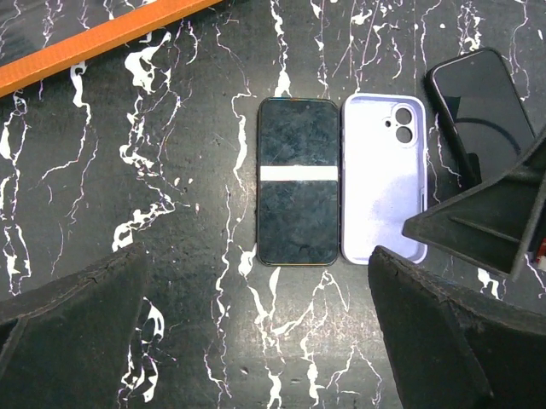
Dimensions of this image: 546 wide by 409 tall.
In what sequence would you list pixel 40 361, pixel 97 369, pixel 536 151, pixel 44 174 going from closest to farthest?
pixel 40 361 < pixel 97 369 < pixel 536 151 < pixel 44 174

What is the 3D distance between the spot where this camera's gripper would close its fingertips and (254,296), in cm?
17.7

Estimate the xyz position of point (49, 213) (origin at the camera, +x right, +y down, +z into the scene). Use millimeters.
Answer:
(-186, 7, 300)

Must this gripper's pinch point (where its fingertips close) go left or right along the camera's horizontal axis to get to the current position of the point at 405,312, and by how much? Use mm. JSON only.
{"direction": "right", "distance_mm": 46}

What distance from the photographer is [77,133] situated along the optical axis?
1.010ft

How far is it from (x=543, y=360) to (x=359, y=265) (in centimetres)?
27.4

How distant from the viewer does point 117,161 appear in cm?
31.0

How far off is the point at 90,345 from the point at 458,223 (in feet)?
0.760

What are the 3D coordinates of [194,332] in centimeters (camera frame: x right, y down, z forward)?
(-6.6, 10.8, 30.7)

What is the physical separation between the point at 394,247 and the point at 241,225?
13.8 centimetres

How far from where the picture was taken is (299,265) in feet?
1.054

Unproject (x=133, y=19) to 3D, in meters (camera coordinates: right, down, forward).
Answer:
(-0.114, -0.152, 0.298)

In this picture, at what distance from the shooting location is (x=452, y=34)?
0.357 m

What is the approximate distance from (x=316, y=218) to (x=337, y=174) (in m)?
0.044

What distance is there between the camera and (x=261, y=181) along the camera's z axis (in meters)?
0.323

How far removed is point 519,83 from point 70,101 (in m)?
0.417

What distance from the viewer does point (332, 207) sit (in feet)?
1.078

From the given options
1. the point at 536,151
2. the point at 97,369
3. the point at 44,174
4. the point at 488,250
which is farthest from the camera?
the point at 44,174

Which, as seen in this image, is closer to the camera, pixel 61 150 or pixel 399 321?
pixel 399 321

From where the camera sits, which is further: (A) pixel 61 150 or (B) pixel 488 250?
(A) pixel 61 150

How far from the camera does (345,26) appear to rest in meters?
0.344

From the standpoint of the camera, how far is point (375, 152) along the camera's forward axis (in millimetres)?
336

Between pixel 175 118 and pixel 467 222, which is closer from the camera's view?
pixel 467 222

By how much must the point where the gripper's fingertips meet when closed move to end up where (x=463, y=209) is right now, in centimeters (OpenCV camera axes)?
(13.3, -1.6, 9.7)

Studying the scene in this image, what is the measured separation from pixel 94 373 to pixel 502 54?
42.4cm

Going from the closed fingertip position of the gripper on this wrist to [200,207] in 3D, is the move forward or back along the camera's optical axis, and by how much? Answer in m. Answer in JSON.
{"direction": "forward", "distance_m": 0.166}

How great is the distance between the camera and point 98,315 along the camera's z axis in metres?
0.102
